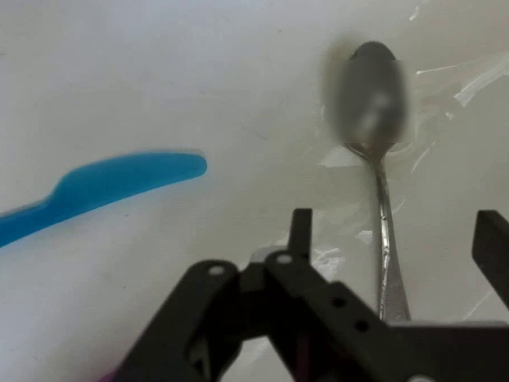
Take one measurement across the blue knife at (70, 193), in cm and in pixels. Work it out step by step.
Actual span ≈ 2.2 cm
Endpoints: (64, 176), (79, 215)
Apparent span = √((79 − 64)² + (215 − 176)²) = 42 px
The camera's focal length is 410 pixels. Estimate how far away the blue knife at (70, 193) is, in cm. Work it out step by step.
Depth = focal length × actual span ÷ apparent span = 410 × 2.2 ÷ 42 = 21.5 cm
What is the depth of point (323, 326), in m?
0.088
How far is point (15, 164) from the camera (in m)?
0.210
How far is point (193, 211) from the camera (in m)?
0.232
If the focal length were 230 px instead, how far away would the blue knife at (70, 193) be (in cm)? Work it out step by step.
Depth = focal length × actual span ÷ apparent span = 230 × 2.2 ÷ 42 = 12.0 cm
